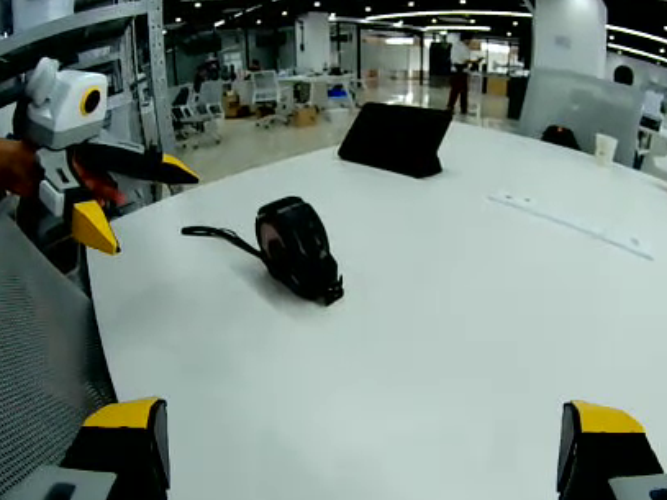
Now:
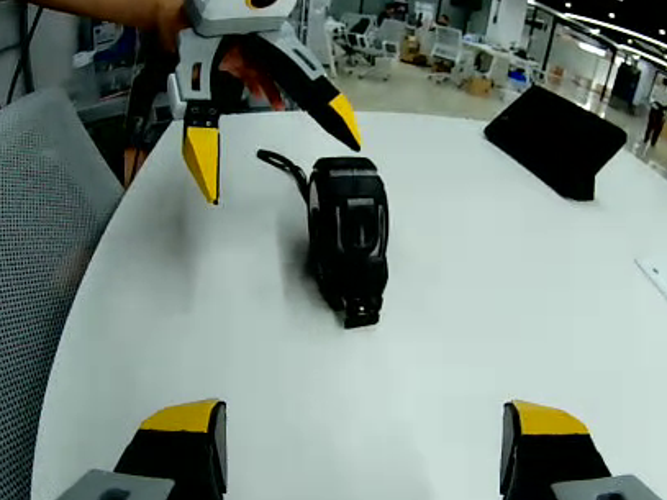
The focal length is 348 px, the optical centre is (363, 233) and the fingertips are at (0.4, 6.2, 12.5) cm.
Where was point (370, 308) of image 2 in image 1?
[335, 286]
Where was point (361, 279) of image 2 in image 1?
[320, 271]
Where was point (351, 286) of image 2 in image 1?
[317, 279]
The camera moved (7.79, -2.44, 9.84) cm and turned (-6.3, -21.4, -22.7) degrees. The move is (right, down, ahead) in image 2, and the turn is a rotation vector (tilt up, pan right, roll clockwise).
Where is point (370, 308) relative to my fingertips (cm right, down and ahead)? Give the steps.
Same point in image 1: (335, 286)
Lens distortion: small
With the camera's turn undone = (335, 286) rotated by (6.3, 21.4, 22.7) degrees = (453, 260)
Shift in x = 453 - 370 = 83 px
Pixels from centre = 453 - 363 = 90 px
Depth = (focal length * move right - pixels from centre * move ahead) / shift = (348 * 7.79 - 90 * 9.84) / 83 = (2710.92 - 885.6) / 83 = 1825.32 / 83 = 22.0 cm
Right of the camera = (x - centre x) * depth / focal length = (370 - 363) * 22.0 / 348 = 0.4 cm
Down from the camera = (y - centre y) * depth / focal length = (308 - 233) * 22.0 / 348 = 4.7 cm
Offset = (right, down, depth) - fingertips = (0.4, 4.7, 22.0) - (0.4, 6.2, 12.5) = (0.0, -1.5, 9.5) cm
If I closed now, would that point be between the fingertips? no
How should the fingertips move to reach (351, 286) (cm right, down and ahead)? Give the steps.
Same point in image 1: (317, 279)
Lens distortion: small
With the camera's turn undone = (317, 279) rotated by (6.3, 21.4, 22.7) degrees = (439, 246)
Shift in x = 439 - 351 = 88 px
Pixels from centre = 439 - 363 = 76 px
Depth = (focal length * move right - pixels from centre * move ahead) / shift = (348 * 7.79 - 76 * 9.84) / 88 = (2710.92 - 747.84) / 88 = 1963.08 / 88 = 22.3 cm
Right of the camera = (x - centre x) * depth / focal length = (351 - 363) * 22.3 / 348 = -0.8 cm
Down from the camera = (y - centre y) * depth / focal length = (286 - 233) * 22.3 / 348 = 3.4 cm
Offset = (right, down, depth) - fingertips = (-0.8, 3.4, 22.3) - (0.4, 6.2, 12.5) = (-1.2, -2.8, 9.8) cm
If I closed now, would that point be between the fingertips? no
